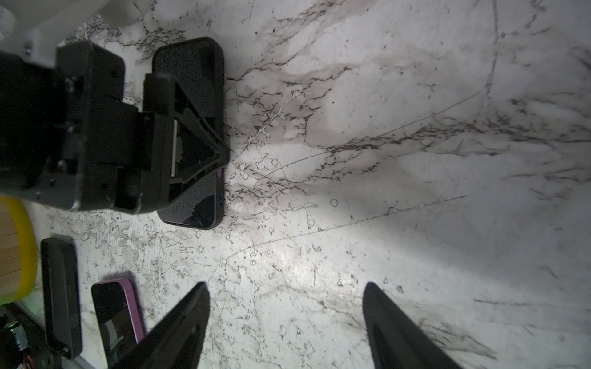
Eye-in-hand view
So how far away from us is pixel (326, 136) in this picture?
146 millimetres or so.

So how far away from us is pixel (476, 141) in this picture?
116 millimetres or so.

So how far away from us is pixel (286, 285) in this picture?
163 millimetres or so.

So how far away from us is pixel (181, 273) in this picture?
205 millimetres or so.

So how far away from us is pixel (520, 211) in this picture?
110 millimetres or so.

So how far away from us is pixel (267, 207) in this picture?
166 millimetres or so.

